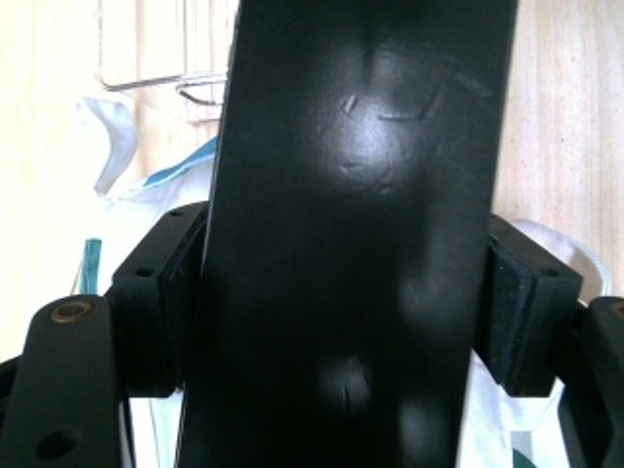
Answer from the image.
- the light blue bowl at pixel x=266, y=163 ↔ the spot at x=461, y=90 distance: No light blue bowl in view
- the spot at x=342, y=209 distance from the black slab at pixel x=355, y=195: 0.4cm
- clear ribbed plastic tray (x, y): Not in view
